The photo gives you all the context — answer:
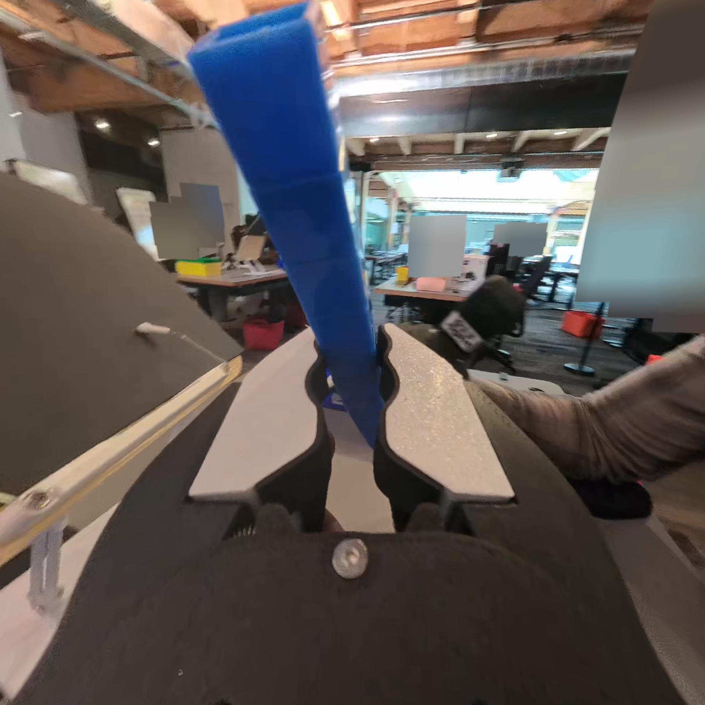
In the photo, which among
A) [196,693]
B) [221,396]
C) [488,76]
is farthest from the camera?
[488,76]

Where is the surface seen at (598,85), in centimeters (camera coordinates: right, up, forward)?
(259.6, 282.1, 312.4)

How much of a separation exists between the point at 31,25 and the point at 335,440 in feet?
16.789

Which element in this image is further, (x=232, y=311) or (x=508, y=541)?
(x=232, y=311)

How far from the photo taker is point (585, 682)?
0.038m

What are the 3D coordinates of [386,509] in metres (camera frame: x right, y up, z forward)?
(0.044, -0.204, 0.384)

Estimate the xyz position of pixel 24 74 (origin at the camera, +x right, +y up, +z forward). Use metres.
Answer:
(-5.133, 4.351, 4.633)

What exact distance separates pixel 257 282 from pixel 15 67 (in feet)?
17.892

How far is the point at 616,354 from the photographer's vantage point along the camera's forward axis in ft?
11.052

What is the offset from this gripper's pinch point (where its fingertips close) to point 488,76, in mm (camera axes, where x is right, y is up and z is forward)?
(1383, 2785, 2858)

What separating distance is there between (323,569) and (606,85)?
16.272ft

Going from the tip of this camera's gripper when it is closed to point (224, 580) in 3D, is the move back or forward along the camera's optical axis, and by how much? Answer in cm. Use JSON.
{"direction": "back", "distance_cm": 9.6}

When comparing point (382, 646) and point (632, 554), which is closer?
point (382, 646)

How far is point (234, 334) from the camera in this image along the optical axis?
131.33 inches

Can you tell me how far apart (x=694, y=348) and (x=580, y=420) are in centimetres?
14.1

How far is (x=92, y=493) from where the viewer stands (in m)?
0.387

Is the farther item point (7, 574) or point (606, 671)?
point (7, 574)

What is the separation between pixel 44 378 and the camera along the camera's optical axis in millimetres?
216

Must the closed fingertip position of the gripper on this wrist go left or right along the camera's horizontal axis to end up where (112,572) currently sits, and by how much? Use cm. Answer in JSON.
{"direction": "left", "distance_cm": 4.2}

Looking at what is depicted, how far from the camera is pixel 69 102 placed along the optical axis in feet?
15.513

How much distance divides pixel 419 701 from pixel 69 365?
30.7 cm

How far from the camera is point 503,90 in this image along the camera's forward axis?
3398 millimetres

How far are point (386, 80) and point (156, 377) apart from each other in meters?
4.231

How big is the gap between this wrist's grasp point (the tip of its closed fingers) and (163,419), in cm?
20.1

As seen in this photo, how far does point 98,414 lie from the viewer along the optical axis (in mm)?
226

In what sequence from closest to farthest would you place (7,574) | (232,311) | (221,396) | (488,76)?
1. (221,396)
2. (7,574)
3. (488,76)
4. (232,311)

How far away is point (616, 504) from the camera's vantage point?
389 millimetres
